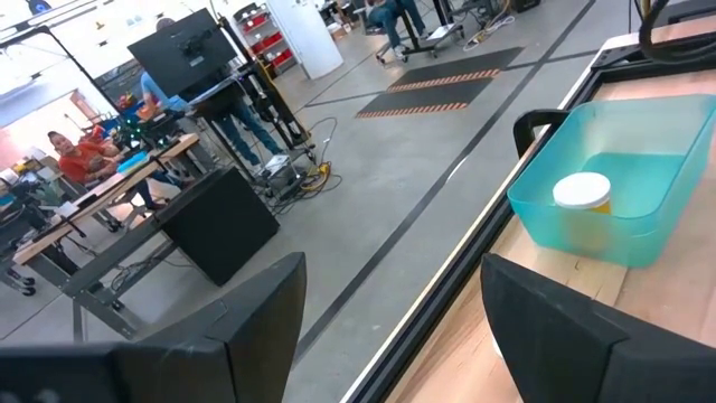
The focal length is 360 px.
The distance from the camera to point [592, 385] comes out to 6 centimetres.
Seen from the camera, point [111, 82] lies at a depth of 379 centimetres.
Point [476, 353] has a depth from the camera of 32 centimetres.
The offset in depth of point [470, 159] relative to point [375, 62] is -297 centimetres.
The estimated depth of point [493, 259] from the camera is 10 centimetres.
